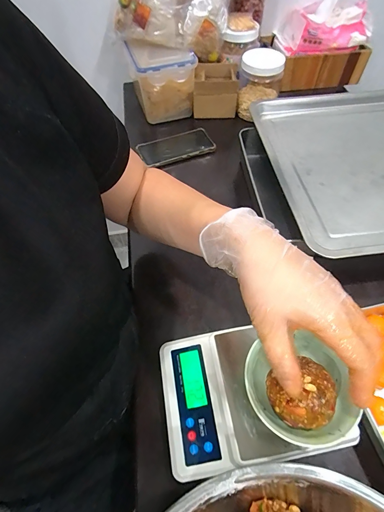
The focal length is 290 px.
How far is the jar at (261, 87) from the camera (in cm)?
66.9
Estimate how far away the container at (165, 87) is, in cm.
66.9
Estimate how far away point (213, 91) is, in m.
0.632
